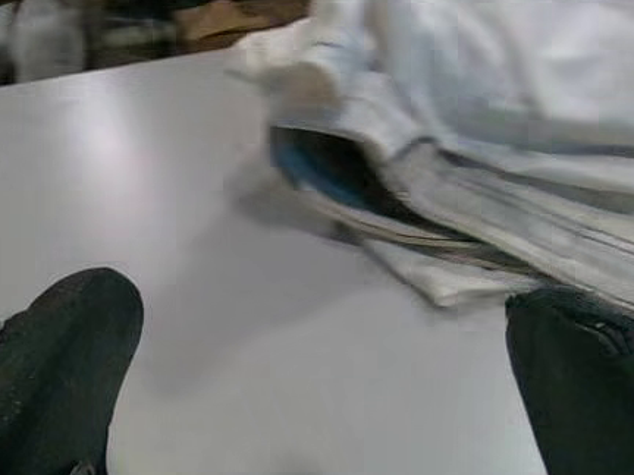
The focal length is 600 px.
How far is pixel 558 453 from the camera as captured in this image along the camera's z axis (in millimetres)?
87

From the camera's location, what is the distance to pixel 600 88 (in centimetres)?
31.6

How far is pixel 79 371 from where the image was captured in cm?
7.4

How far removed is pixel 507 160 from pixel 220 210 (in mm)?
172

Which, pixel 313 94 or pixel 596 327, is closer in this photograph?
pixel 596 327

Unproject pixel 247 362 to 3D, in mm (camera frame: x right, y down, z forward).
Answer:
(-31, 57, 271)

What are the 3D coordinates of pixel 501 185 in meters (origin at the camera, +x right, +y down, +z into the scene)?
(0.097, -0.027, 0.327)

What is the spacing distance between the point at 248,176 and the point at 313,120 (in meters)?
0.124

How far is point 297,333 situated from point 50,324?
0.705ft

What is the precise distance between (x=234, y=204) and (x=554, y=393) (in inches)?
12.53

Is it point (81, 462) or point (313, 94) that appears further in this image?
point (313, 94)

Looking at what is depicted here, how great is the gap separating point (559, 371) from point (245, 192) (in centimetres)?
33.0

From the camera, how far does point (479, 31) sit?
323mm

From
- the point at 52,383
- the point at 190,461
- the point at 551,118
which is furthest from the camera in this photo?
the point at 551,118

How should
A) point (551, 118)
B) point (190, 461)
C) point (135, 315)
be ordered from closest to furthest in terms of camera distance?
point (135, 315) → point (190, 461) → point (551, 118)

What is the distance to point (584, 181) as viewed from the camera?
0.317 m

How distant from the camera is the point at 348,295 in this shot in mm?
309

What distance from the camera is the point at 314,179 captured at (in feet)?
1.127

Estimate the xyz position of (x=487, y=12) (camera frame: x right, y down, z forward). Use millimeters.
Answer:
(90, -119, 331)

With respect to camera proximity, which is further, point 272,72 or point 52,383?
point 272,72

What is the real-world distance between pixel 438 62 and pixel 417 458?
0.193m

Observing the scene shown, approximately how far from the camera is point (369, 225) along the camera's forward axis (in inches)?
13.19

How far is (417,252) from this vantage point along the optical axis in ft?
1.075
